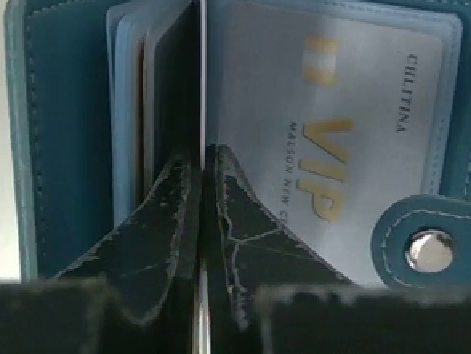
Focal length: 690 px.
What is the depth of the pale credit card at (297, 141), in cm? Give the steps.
Actual size ≈ 5.2 cm
Opposite edges: (217, 128), (427, 162)
Size in pixels = √((427 − 217)² + (162 − 128)²) = 213 px
Depth = focal length × actual size / size in pixels = 690 × 5.2 / 213 = 16.8 cm
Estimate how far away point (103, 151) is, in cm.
13.7
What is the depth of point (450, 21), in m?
0.157
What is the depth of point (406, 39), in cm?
16.0
